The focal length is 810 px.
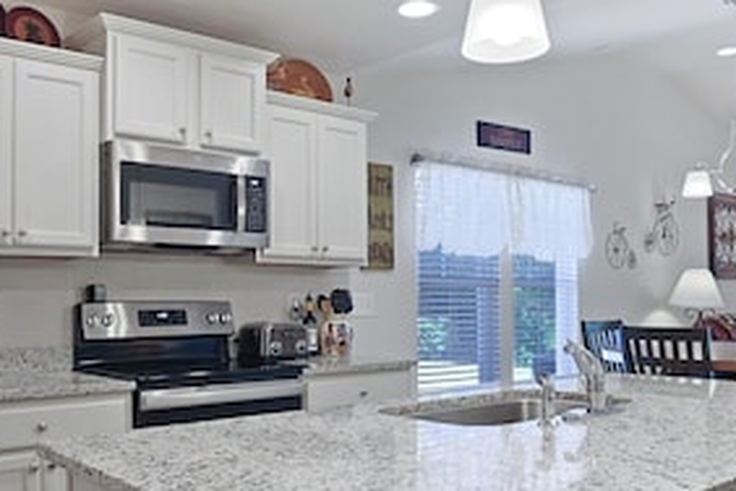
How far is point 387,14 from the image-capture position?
364 cm

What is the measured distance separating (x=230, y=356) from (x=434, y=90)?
7.04ft

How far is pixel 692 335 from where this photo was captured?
3.69 m

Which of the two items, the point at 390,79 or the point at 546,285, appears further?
the point at 546,285

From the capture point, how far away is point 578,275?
5.98 metres

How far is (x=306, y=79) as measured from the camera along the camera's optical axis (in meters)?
4.12

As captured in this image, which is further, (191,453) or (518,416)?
(518,416)

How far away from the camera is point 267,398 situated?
10.6 feet

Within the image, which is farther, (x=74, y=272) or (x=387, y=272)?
(x=387, y=272)

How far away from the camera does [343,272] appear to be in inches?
172

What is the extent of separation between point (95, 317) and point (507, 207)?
2919 mm

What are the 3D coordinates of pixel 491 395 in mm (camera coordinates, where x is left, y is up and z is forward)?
(-324, -402, 2154)

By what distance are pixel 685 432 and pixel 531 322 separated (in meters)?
3.91

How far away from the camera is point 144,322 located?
11.5 feet

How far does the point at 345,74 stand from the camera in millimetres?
4519

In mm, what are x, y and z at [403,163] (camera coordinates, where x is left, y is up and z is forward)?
(-192, 466, 4779)

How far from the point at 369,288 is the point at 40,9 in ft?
7.08

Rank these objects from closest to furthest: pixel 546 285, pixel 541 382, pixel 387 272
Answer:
pixel 541 382 → pixel 387 272 → pixel 546 285

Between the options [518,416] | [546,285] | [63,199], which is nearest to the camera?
[518,416]

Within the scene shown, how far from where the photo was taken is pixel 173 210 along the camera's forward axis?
3347mm

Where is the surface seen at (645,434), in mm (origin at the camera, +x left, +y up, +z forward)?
(-541, -375, 1610)

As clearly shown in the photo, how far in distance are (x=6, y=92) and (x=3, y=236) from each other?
0.54 meters

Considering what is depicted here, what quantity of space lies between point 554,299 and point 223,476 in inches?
189
